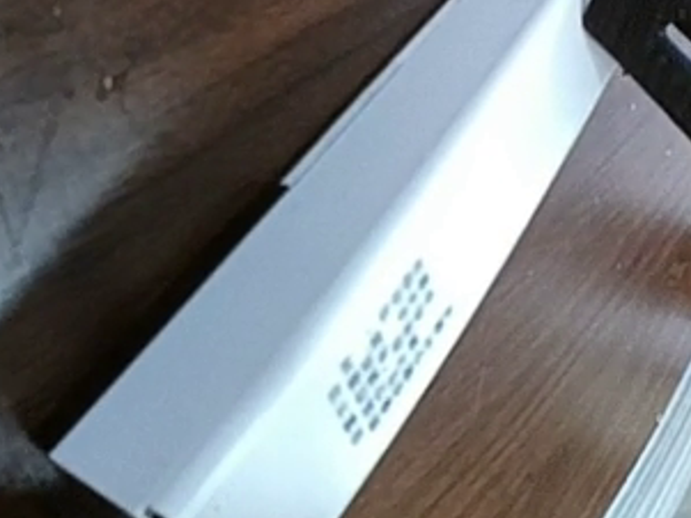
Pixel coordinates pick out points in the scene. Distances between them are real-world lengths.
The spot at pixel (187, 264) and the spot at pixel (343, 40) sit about 5 cm from each other.
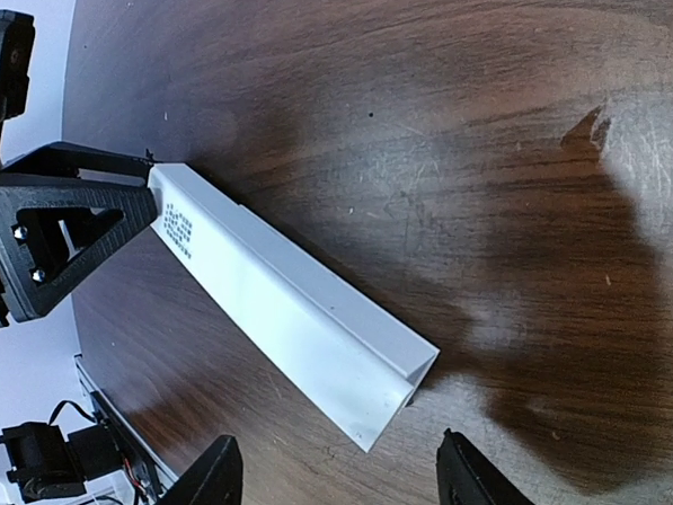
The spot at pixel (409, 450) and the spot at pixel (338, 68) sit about 14 cm from each other.
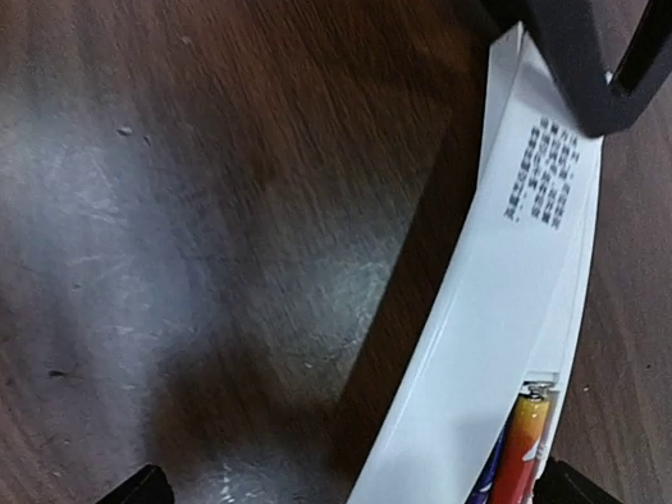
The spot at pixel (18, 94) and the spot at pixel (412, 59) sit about 12 cm from each other.
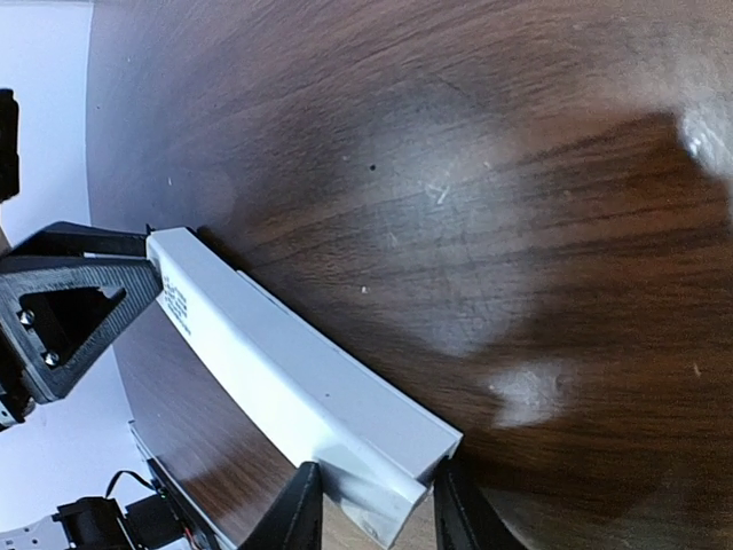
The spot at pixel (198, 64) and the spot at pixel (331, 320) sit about 13 cm from each other.
